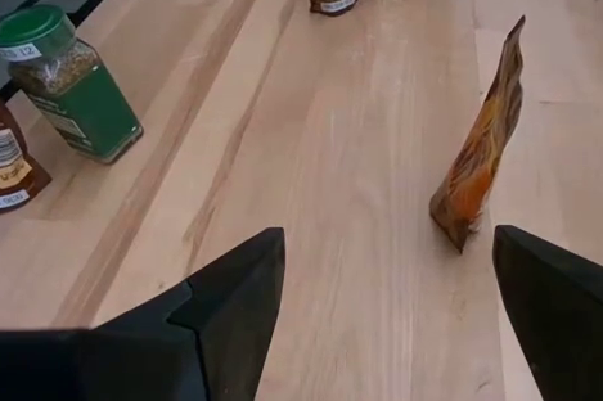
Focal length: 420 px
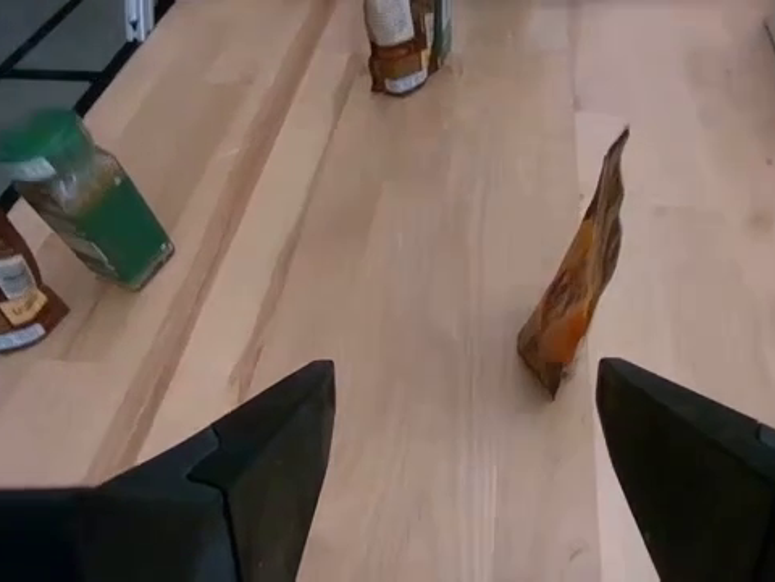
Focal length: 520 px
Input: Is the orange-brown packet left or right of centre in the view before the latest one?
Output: right
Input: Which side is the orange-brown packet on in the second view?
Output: right
